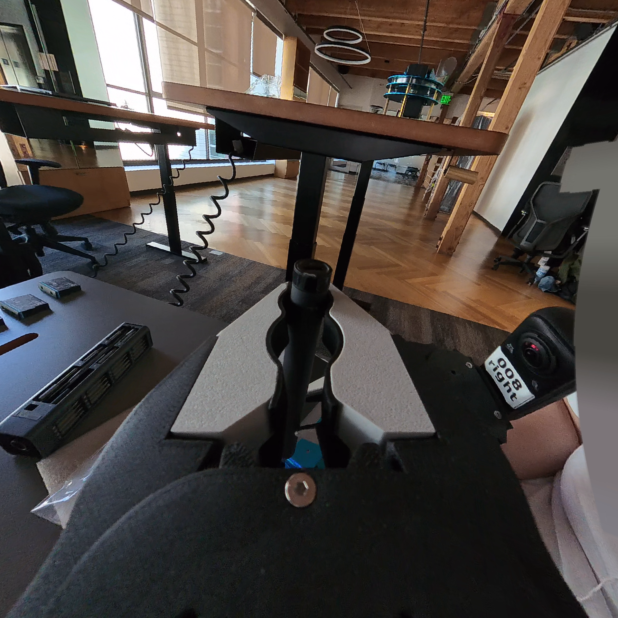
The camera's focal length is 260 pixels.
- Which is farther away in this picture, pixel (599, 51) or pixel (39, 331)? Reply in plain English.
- Probably pixel (599, 51).
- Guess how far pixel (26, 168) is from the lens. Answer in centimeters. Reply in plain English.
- 218cm from the camera.
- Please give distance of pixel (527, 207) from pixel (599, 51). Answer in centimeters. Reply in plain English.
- It comes to 306cm.
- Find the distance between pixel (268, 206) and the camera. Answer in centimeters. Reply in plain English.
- The camera is 416cm from pixel (268, 206).
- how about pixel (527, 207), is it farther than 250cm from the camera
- yes
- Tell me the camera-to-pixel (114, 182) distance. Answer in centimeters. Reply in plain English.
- 284cm.
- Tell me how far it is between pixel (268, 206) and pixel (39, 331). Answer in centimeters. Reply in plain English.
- 414cm or so.
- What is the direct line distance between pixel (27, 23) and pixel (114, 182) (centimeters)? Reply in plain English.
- Just about 117cm.
